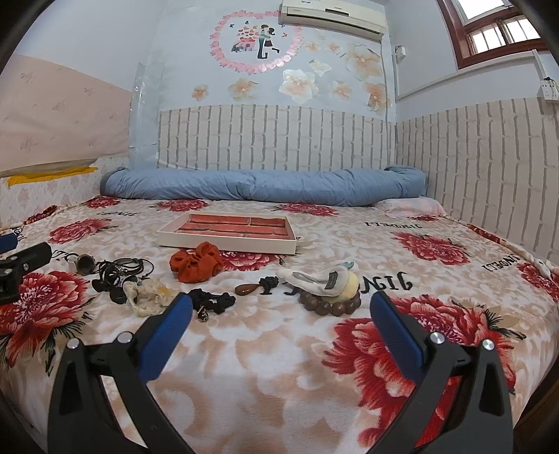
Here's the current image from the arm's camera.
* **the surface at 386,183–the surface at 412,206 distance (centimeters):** 18.9
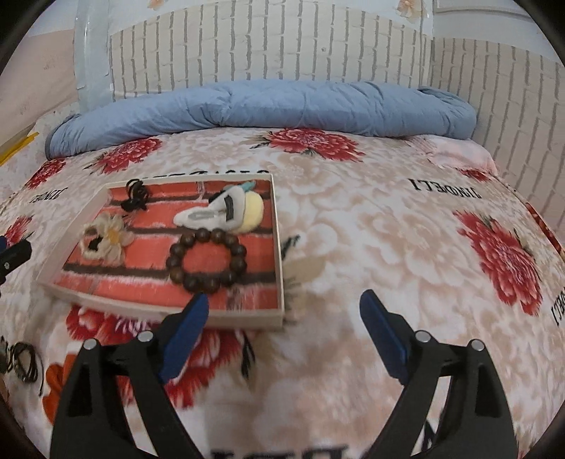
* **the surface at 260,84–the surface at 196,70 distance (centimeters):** 47.2
